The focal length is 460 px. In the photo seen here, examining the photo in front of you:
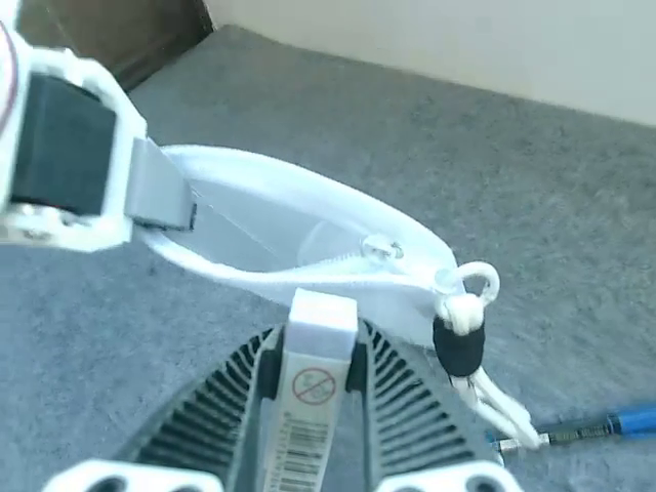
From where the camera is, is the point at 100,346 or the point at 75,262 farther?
the point at 75,262

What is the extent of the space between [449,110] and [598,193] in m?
0.174

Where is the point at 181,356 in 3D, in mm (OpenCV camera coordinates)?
(-125, 87, 367)

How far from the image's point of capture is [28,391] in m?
0.375

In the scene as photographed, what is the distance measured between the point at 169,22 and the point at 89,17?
4.32 inches

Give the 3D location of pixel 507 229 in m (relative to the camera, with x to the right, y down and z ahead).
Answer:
(0.137, -0.014, 0.380)

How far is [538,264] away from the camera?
0.354m

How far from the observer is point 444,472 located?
77 millimetres

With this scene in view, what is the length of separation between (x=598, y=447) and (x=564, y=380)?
0.137 ft

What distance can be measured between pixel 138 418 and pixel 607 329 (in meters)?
0.337

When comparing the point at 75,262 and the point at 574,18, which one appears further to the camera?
the point at 75,262

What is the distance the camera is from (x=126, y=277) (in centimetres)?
43.0

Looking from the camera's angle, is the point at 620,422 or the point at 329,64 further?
the point at 329,64

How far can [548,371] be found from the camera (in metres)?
0.303

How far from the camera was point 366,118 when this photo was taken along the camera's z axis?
0.506 meters

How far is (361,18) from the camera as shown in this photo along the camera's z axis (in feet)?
1.714

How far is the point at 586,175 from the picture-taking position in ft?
1.307
